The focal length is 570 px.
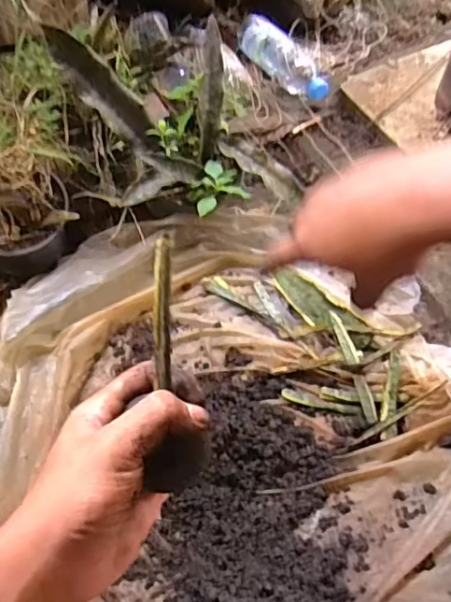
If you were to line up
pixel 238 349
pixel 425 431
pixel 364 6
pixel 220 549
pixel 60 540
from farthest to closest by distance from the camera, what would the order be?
pixel 364 6 → pixel 238 349 → pixel 425 431 → pixel 220 549 → pixel 60 540

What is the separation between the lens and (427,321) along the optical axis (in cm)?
78.5

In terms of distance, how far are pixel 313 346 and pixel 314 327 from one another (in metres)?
0.027

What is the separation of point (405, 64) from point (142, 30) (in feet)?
1.593

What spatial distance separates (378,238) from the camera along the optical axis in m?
0.328

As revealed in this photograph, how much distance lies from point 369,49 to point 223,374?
786mm

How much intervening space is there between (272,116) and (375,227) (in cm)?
74.1

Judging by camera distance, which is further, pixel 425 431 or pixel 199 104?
pixel 199 104

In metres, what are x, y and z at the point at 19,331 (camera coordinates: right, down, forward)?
(-0.262, 0.039, 0.706)

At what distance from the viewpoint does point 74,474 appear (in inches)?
10.28

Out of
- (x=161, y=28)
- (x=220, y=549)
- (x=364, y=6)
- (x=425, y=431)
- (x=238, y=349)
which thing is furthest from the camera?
(x=364, y=6)

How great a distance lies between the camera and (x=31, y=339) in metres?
0.731

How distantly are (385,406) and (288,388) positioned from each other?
0.383 ft

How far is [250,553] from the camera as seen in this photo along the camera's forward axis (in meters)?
0.601

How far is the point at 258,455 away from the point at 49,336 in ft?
1.041

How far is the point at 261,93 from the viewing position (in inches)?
41.79

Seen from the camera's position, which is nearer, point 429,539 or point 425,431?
point 429,539

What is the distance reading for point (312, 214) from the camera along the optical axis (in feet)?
1.224

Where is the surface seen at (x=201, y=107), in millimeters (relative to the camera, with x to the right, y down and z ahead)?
(-34, -263, 783)

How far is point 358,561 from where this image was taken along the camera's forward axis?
1.985ft

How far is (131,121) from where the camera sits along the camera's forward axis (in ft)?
2.449

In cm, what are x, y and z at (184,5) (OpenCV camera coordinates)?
(-8.9, -63.0, 123.0)

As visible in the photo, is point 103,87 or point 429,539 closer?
point 429,539
